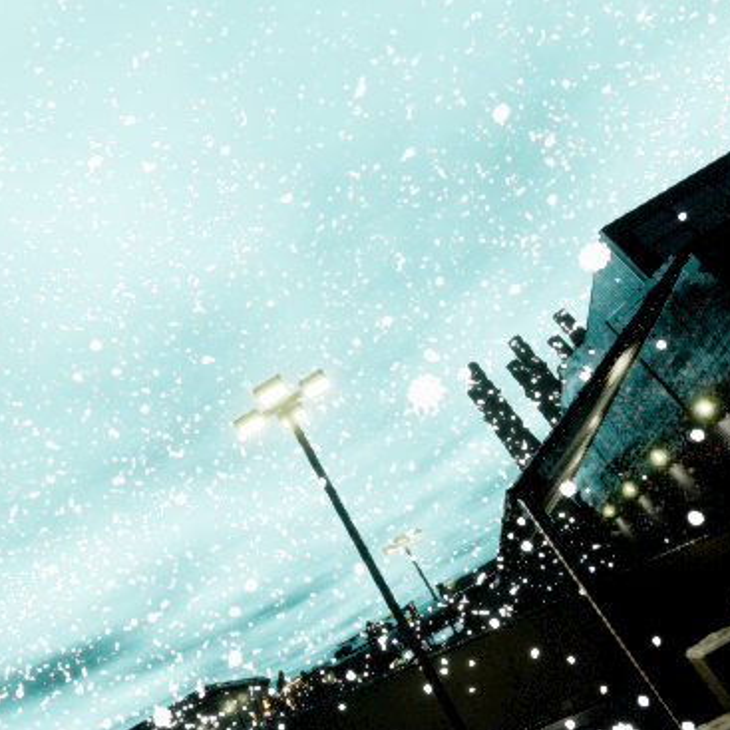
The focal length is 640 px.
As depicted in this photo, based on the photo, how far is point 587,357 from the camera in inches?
916

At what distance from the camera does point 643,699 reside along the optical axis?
8.82 metres

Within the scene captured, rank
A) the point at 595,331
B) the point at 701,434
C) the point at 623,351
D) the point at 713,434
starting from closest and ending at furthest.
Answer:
the point at 701,434 < the point at 623,351 < the point at 713,434 < the point at 595,331

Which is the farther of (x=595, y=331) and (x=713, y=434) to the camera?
(x=595, y=331)

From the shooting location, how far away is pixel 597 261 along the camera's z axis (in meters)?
3.02

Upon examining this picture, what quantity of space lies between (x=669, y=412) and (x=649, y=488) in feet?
20.4

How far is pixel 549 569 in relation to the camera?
78.9m

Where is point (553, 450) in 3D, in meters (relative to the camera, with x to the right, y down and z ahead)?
(3.77, 1.79, 13.87)

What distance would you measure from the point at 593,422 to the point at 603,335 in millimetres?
2945

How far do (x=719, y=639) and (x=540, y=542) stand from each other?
72.7 metres

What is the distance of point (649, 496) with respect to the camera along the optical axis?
25713 millimetres

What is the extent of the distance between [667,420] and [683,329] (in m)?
4.72

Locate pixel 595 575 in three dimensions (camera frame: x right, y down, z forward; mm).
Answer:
(20448, 19382, 61790)

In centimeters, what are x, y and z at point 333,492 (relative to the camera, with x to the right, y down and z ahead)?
(-79, 280, 1391)

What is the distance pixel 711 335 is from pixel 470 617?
69271 mm

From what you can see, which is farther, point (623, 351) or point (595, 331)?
point (595, 331)

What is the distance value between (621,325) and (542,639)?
9.44 metres

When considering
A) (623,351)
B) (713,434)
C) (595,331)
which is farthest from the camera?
(595,331)

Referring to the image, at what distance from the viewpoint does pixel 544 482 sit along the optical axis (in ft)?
55.5

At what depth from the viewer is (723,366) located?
1620 cm

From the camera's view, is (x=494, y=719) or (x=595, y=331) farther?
(x=595, y=331)

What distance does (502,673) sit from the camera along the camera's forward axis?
19.3 metres

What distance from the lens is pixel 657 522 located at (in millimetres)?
26579
